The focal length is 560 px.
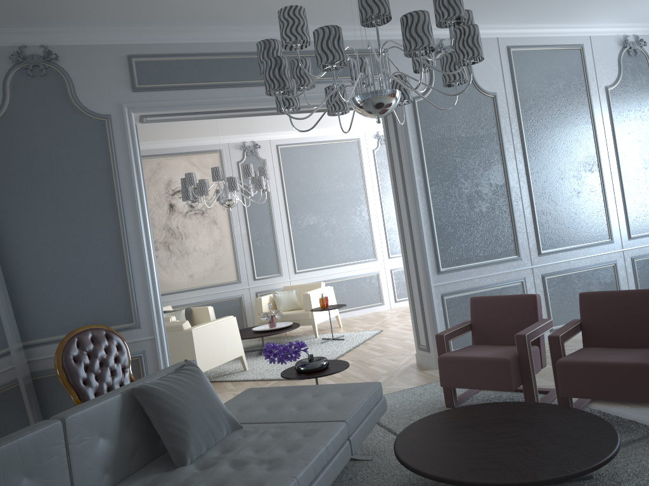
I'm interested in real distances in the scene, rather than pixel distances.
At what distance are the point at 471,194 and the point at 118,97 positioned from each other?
2806 mm

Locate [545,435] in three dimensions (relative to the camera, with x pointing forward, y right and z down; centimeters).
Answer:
(225, 88, 81)

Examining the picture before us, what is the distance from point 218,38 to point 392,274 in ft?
16.7

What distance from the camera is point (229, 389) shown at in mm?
4794

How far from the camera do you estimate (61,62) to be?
369 cm

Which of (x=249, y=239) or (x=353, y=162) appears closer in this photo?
(x=249, y=239)

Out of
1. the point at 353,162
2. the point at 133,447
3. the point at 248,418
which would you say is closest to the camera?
the point at 133,447

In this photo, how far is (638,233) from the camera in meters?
5.22

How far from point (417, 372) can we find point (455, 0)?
3.04m

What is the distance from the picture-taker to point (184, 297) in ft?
24.2

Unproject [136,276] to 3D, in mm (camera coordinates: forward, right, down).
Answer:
(3756, -1256, 292)

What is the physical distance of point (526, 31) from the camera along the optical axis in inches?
194

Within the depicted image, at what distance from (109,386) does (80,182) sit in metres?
1.32

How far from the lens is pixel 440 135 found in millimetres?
4593

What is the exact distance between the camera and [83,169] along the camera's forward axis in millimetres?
3688

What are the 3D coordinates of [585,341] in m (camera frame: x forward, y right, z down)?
(3.20, 1.48, 0.62)

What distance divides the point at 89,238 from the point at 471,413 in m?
2.59

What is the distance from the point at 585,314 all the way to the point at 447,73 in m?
1.66

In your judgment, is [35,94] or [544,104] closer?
[35,94]

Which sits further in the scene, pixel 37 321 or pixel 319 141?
pixel 319 141

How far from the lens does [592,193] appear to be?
5075 mm

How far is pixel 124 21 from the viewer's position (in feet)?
12.1

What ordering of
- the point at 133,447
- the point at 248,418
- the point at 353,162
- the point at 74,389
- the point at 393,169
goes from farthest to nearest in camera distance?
1. the point at 353,162
2. the point at 393,169
3. the point at 74,389
4. the point at 248,418
5. the point at 133,447
